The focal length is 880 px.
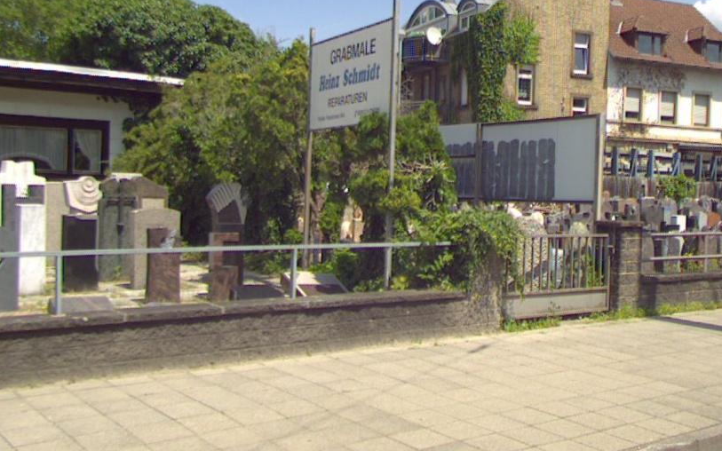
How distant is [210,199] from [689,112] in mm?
40457

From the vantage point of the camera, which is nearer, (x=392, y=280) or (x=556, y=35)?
(x=392, y=280)

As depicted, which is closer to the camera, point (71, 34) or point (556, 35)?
point (71, 34)

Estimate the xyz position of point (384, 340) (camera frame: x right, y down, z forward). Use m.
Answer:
(0.21, 0.95, 7.61)

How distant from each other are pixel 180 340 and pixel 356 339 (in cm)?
160

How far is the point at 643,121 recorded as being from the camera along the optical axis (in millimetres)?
44558

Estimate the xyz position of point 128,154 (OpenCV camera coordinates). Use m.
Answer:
(-4.13, -1.22, 15.89)

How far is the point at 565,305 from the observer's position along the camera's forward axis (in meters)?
9.23

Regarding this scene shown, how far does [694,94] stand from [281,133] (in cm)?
4044

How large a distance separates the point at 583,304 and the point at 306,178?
3.56 m

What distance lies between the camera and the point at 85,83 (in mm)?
16149

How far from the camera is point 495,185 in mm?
11429

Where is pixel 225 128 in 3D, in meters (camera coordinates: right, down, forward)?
(-1.89, -1.32, 12.41)

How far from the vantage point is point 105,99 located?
17152 millimetres

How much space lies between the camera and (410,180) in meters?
8.81

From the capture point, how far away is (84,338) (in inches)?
238

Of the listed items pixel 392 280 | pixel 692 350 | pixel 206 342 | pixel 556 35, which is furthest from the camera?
pixel 556 35

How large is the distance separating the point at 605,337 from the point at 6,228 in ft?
18.3

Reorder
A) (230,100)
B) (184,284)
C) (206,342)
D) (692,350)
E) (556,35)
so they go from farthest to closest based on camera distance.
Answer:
(556,35) → (230,100) → (184,284) → (692,350) → (206,342)

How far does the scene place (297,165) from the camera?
1284 centimetres

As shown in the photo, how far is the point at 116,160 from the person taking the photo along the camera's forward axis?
1573 cm

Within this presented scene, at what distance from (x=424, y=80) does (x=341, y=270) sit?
38621 millimetres

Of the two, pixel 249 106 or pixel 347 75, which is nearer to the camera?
pixel 347 75
